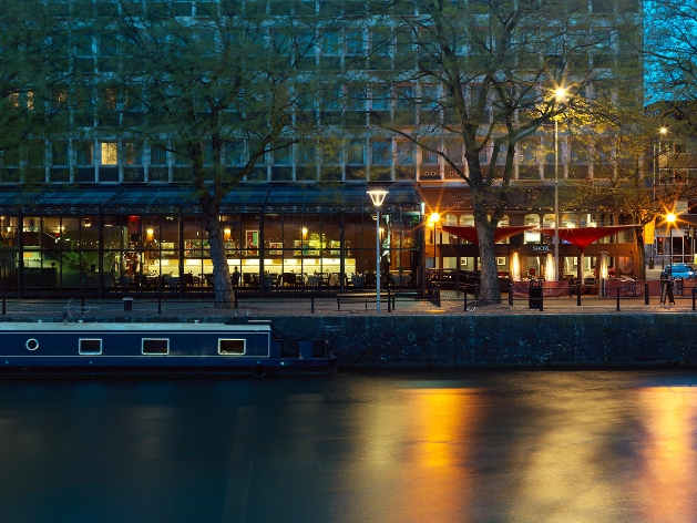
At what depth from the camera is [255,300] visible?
43.8 metres

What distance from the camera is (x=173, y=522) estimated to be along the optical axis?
1738 cm

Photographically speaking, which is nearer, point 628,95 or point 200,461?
point 200,461

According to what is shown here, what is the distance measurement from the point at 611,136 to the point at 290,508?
36218 mm

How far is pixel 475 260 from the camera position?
5818 centimetres

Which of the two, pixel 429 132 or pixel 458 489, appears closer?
pixel 458 489

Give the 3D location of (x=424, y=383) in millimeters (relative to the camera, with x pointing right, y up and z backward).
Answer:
(2212, -3542, -30686)

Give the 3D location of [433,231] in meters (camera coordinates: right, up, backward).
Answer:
(4.73, 1.69, -58.84)

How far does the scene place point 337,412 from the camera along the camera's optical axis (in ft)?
86.9

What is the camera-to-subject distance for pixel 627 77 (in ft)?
124

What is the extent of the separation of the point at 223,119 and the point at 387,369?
9944mm

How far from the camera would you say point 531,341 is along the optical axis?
33.4 m

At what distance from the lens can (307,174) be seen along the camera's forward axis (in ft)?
135

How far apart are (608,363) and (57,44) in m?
21.0

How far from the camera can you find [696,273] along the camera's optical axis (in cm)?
6793

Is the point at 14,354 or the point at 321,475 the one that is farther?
the point at 14,354

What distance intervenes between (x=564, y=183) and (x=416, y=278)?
10.6 meters

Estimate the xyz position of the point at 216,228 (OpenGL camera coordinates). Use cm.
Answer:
(-459, 114, -3694)

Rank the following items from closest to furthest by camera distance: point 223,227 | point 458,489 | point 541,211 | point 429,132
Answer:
point 458,489
point 429,132
point 223,227
point 541,211

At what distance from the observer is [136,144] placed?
35.7m

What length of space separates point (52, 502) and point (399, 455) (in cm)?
695

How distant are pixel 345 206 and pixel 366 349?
15.2 metres

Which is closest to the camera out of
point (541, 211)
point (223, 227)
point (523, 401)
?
point (523, 401)
